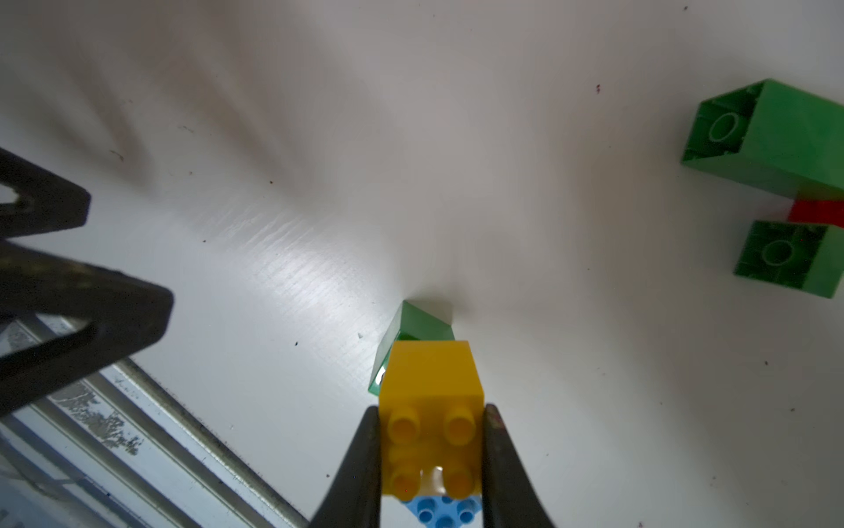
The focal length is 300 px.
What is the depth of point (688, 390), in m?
0.192
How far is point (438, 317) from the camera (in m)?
0.167
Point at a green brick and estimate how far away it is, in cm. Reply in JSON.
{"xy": [766, 138], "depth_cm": 13.6}
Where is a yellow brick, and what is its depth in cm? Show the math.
Location: (432, 391)
Endpoints: (380, 420), (481, 420)
Span in the image = 481 − 380 = 101 px
Physical span ≈ 3.0 cm
Distance = focal length × physical span ÷ span in the image = 300 × 3.0 ÷ 101 = 8.9 cm
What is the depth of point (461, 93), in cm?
14.9
